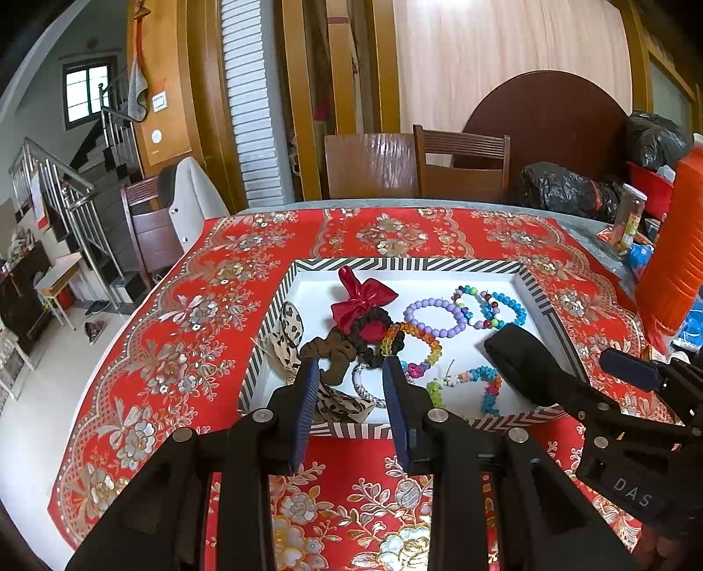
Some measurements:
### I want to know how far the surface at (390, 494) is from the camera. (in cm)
16.9

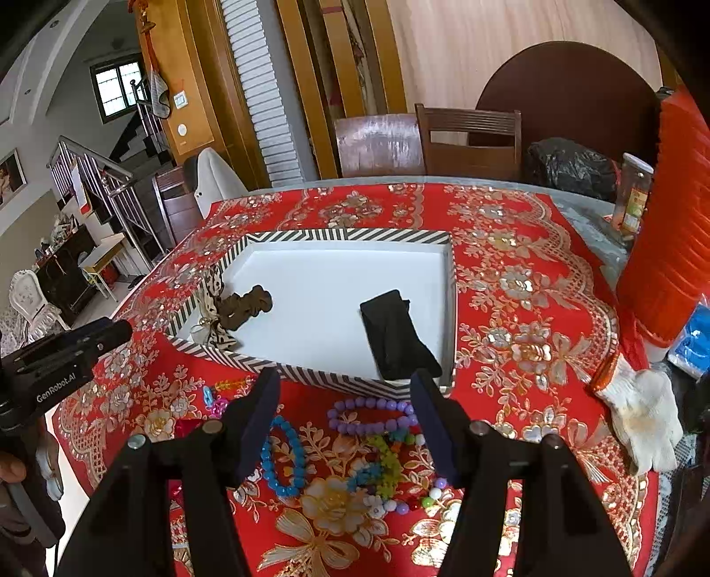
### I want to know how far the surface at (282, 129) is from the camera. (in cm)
103.2

